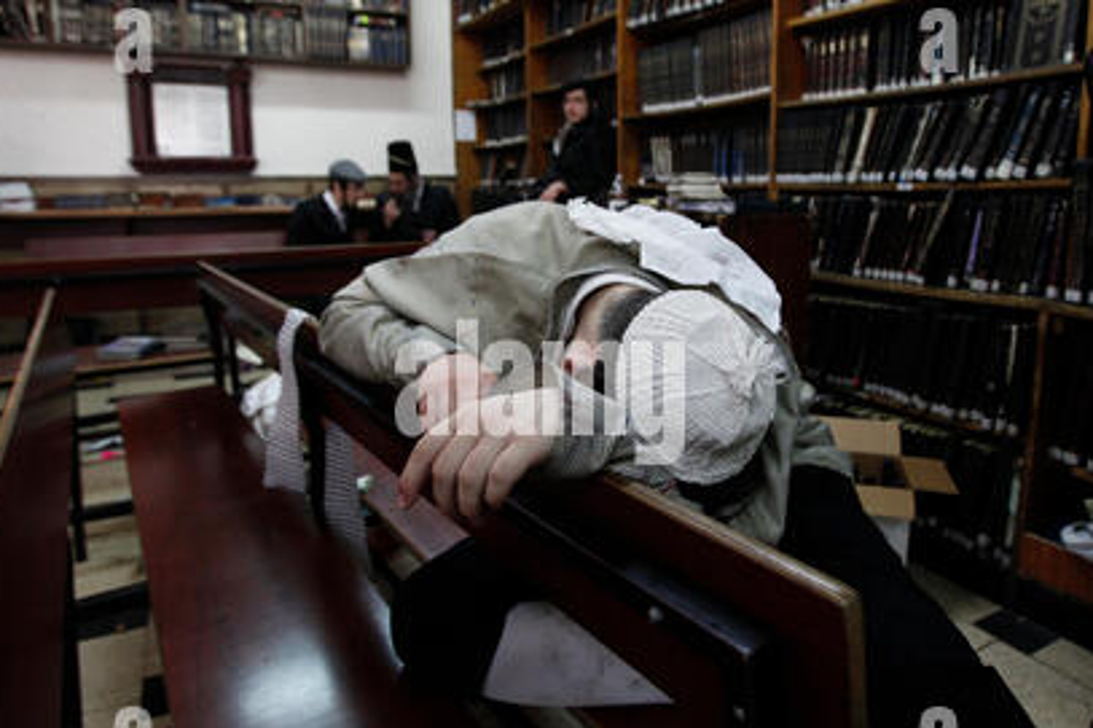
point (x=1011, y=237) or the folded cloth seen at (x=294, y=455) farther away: point (x=1011, y=237)
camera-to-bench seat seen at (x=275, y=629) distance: 1.4 meters
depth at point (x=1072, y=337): 2.4 meters
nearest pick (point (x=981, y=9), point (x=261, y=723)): point (x=261, y=723)
